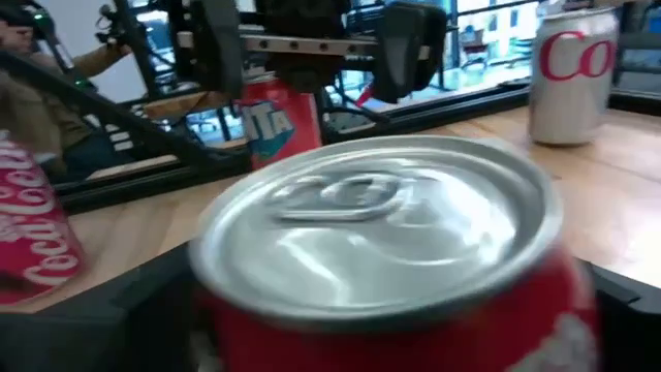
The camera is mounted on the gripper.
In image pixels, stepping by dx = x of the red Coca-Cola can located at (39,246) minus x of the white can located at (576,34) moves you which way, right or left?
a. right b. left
b

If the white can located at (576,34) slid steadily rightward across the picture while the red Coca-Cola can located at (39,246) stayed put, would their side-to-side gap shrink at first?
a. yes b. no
b

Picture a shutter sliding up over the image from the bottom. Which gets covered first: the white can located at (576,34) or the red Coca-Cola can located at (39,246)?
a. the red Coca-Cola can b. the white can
a

